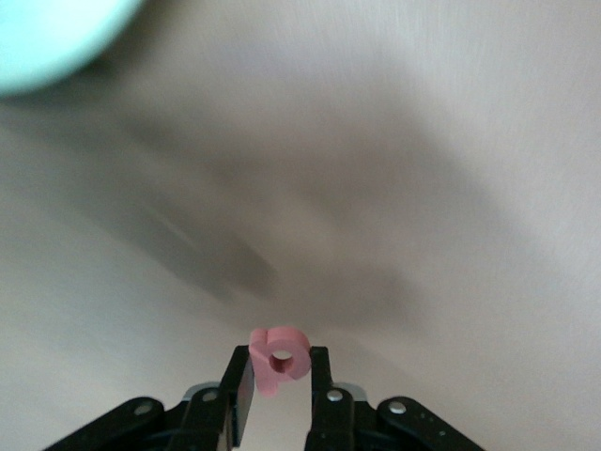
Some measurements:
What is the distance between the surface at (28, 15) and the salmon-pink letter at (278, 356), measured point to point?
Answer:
16.5 centimeters
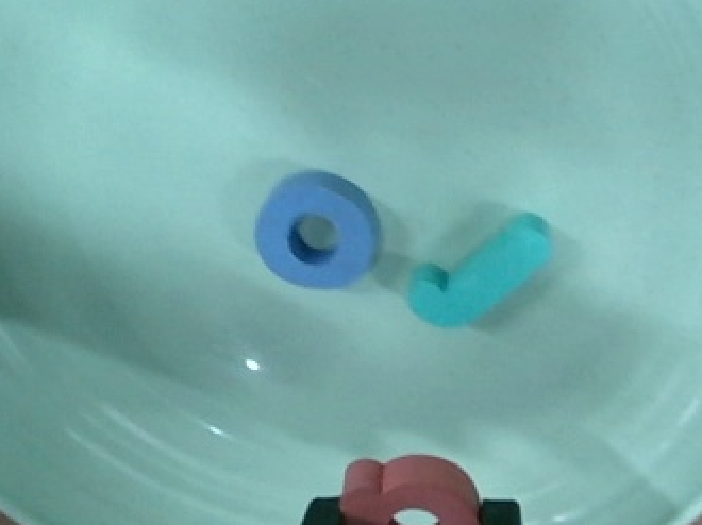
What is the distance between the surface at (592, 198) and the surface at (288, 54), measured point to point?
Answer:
6.7 centimeters
